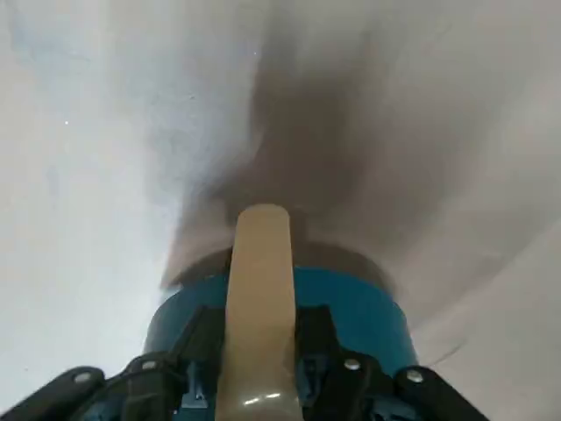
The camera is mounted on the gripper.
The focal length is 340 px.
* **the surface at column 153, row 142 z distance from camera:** 0.197 m
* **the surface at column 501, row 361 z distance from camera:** 0.408 m
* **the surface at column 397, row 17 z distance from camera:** 0.159 m
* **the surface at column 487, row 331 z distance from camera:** 0.357 m
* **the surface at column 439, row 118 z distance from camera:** 0.195 m
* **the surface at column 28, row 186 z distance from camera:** 0.213 m
